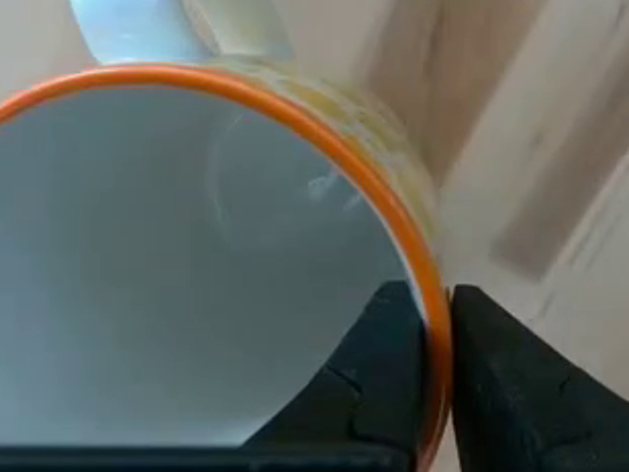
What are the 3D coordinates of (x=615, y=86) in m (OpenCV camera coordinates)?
(0.090, -0.045, 0.188)

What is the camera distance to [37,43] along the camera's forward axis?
0.225 meters

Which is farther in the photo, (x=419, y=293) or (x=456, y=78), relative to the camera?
(x=456, y=78)

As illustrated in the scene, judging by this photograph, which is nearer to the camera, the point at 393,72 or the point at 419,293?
the point at 419,293

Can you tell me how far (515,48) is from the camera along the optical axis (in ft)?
0.629

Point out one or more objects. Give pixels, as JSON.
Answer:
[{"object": "cream-yellow patterned mug", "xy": [160, 258]}]

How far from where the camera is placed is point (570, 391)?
69 millimetres

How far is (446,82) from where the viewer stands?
0.654 feet

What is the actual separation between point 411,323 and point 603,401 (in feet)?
0.094

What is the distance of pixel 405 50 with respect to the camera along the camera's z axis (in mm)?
199

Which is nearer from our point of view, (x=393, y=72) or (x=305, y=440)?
(x=305, y=440)

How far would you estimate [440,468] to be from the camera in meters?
0.243

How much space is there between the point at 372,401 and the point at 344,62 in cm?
15.4

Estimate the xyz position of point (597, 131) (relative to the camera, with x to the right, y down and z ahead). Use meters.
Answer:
(0.087, -0.032, 0.194)

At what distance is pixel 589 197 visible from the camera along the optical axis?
0.657 ft

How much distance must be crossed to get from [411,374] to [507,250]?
14.7cm

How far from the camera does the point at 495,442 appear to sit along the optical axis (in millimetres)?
72

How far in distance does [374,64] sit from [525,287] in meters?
0.087
